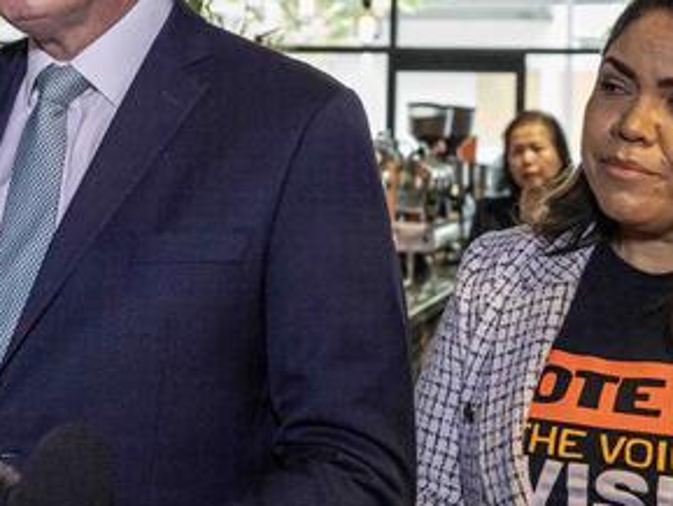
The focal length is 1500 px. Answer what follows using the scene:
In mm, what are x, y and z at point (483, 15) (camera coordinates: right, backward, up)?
(1164, -11927, 1887)

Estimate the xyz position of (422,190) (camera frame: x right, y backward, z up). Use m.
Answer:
(0.41, -7.21, 0.30)

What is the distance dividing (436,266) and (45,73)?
6650mm

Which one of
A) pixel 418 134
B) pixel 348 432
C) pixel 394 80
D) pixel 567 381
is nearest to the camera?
pixel 348 432

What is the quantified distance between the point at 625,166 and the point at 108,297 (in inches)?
29.1

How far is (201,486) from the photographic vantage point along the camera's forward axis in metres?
1.47

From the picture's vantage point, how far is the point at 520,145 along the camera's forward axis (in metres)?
6.29

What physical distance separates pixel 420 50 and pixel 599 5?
4.73 feet

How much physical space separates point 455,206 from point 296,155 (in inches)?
284

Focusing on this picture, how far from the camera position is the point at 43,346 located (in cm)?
145

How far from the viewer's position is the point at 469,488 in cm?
193

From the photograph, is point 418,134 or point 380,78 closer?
point 418,134

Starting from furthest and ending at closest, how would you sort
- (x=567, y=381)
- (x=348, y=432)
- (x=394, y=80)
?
(x=394, y=80) > (x=567, y=381) > (x=348, y=432)

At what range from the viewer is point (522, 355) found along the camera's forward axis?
1906 mm

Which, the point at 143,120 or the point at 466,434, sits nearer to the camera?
the point at 143,120

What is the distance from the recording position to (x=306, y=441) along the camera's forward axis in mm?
1432

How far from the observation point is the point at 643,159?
187cm

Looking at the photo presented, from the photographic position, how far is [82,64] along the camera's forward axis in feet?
5.19

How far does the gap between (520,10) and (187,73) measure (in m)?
10.6

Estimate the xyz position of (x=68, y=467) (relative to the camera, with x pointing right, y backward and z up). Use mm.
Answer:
(-165, -929, -132)

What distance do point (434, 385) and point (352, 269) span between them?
0.56 metres

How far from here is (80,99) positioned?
1.60 m

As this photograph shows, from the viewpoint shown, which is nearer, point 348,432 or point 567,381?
point 348,432
